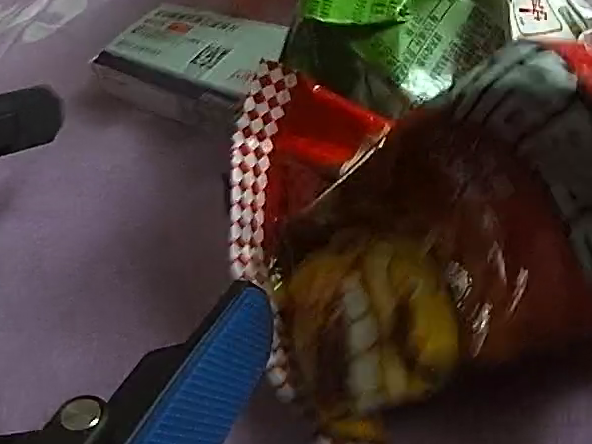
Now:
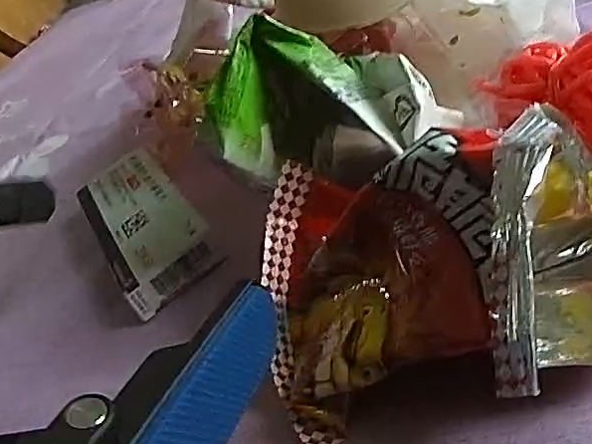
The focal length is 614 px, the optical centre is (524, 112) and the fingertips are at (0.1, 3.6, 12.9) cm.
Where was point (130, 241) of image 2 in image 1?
[213, 70]
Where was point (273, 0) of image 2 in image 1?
out of view
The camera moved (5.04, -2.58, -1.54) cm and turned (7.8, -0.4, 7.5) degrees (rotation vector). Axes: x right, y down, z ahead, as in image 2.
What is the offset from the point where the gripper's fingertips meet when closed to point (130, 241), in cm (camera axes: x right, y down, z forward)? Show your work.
Match in image 1: (213, 70)
Lens distortion: too large to triangulate
Depth by eye ~ 20.6 cm
Right of the camera ~ -15.9 cm
Down from the camera ~ 5.2 cm
From the fingertips = (right, down, depth) - fingertips = (-15.9, 5.2, 20.6) - (0.1, 3.6, 12.9) = (-16.0, 1.6, 7.7) cm
Between the fingers? no
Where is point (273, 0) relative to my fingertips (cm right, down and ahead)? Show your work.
Match in image 1: out of view, so can't triangulate
Depth by eye ~ 29.1 cm
Right of the camera ~ -12.9 cm
Down from the camera ~ -5.7 cm
From the fingertips = (right, down, depth) - fingertips = (-12.9, -5.7, 29.1) - (0.1, 3.6, 12.9) = (-13.0, -9.3, 16.2) cm
Between the fingers? no
